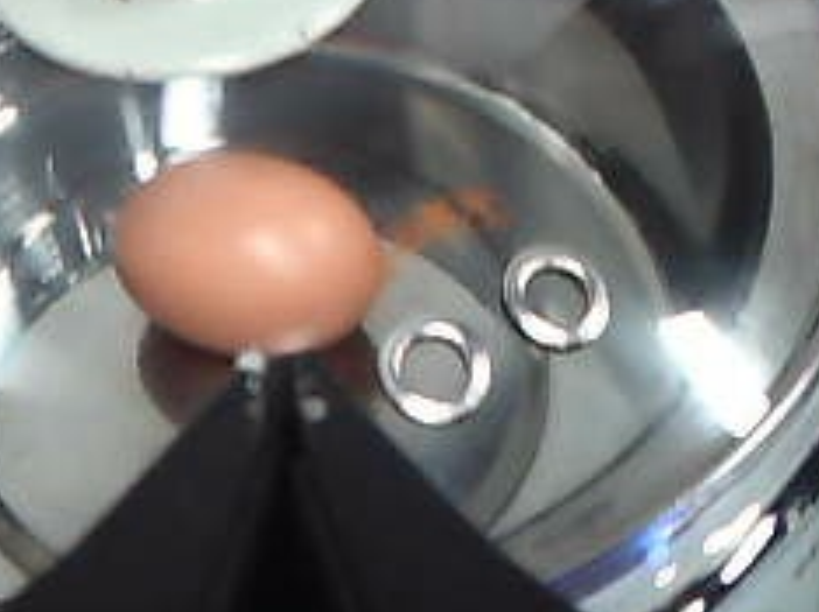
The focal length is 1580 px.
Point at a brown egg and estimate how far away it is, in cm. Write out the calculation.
Location: (246, 250)
Edge pixels: (113, 253), (386, 253)
Size in the image = 386 − 113 = 273 px
True size ≈ 5.3 cm
Depth = focal length × true size ÷ size in the image = 1580 × 5.3 ÷ 273 = 30.7 cm
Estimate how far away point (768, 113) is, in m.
0.29
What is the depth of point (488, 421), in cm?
33.0
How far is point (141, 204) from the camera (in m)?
0.30
